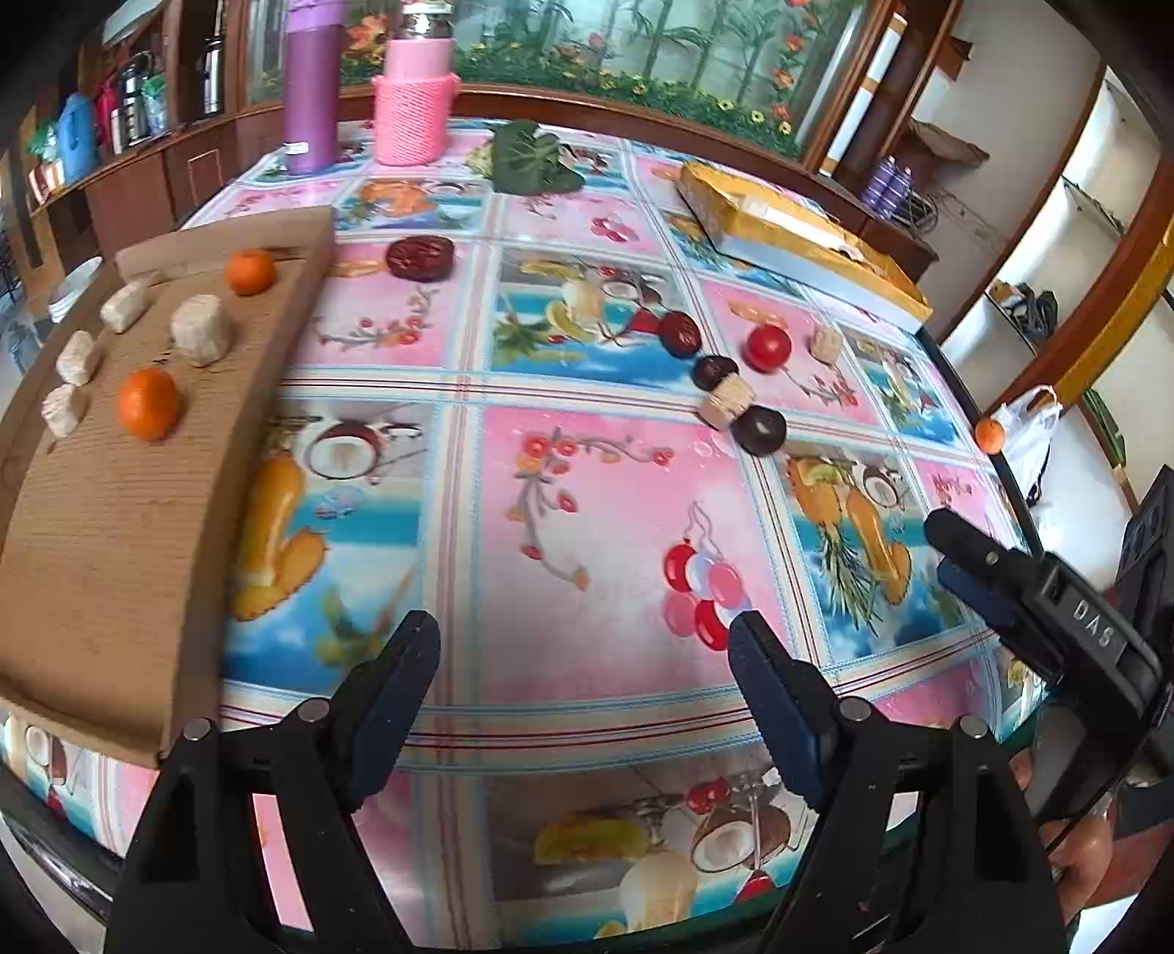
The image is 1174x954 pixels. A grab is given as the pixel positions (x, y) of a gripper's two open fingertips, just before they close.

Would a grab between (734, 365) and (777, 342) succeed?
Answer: Yes

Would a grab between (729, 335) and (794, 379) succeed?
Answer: Yes

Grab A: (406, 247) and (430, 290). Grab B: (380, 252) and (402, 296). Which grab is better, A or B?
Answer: A

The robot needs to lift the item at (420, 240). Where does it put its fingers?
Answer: [[362, 262], [472, 280]]

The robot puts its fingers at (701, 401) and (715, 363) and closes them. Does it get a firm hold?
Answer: No

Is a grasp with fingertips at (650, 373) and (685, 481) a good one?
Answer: No

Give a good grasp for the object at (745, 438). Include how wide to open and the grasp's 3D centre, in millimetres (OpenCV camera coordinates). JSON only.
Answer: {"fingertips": [[678, 379], [803, 467]], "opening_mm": 80, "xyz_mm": [81, -36, 221]}

